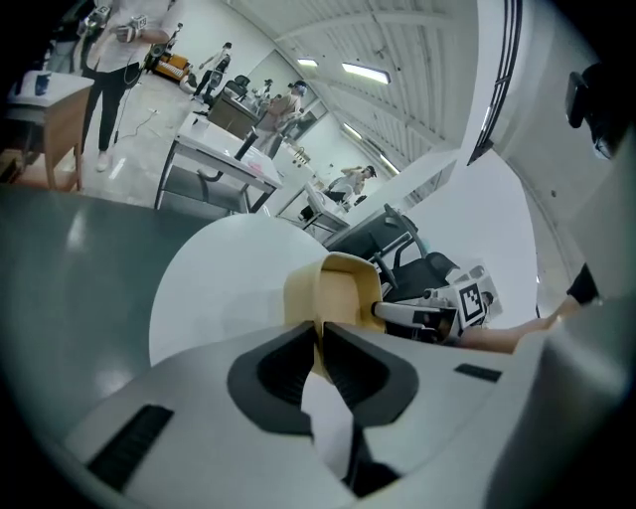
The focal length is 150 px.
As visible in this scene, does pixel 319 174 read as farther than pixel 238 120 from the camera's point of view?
Yes

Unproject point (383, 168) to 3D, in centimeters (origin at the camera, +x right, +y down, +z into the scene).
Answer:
(221.2, -280.3, 444.5)

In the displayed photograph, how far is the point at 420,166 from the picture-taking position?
1586 millimetres

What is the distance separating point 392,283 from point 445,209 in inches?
93.69

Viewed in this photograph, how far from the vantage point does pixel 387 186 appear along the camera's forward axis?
5.934 feet

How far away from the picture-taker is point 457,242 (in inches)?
75.92

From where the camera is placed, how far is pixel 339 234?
2131 mm

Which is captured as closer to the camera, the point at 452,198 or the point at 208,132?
the point at 208,132

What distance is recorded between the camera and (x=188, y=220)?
0.86m

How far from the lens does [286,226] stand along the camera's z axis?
0.36 metres

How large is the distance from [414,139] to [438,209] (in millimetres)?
1710

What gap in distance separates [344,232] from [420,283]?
1.29 m

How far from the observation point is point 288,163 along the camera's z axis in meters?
3.34

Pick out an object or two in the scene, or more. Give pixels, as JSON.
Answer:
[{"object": "container", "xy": [342, 288]}]

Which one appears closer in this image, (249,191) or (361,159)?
(249,191)

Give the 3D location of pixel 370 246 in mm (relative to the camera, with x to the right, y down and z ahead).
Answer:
(487, -52, 1339)

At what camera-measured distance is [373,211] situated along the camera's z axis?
1913 millimetres

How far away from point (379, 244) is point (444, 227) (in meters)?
1.73
